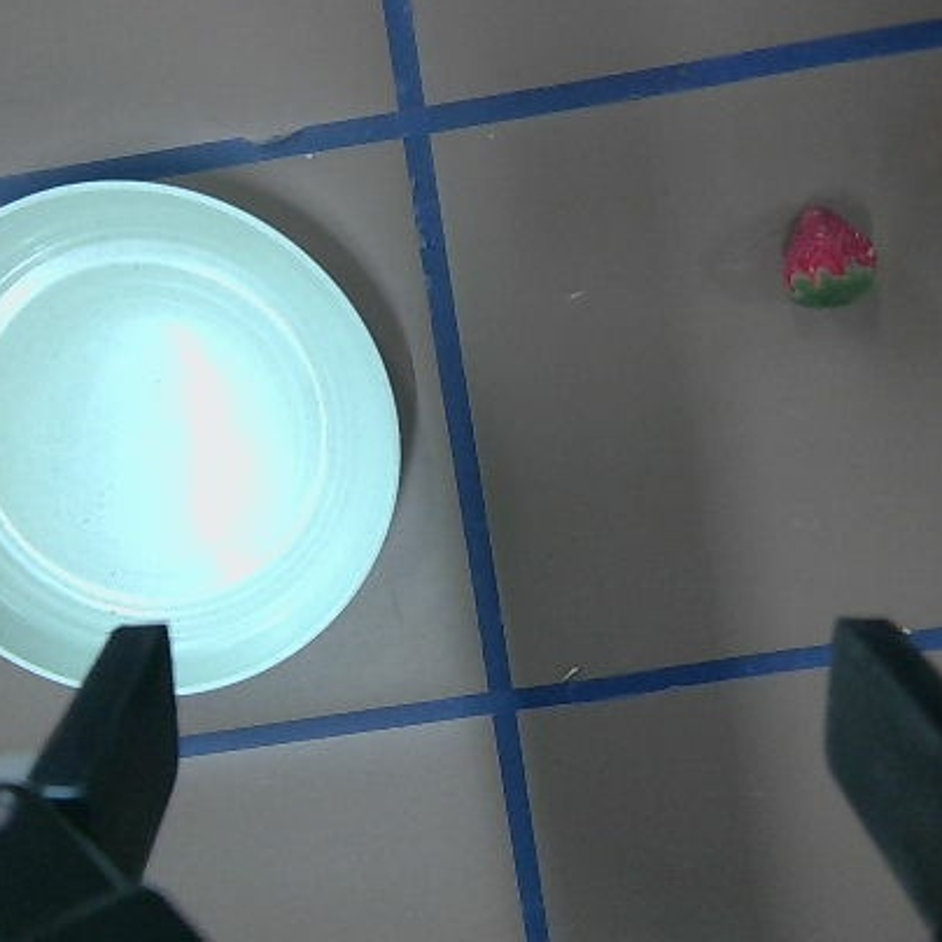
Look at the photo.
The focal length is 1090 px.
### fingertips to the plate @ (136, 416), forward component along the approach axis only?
26.1cm along the approach axis.

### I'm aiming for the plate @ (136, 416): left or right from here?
Confirmed: left.

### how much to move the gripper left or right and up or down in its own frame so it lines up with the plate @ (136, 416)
It's 12.8cm left and 3.0cm down.

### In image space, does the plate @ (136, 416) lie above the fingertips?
Yes.

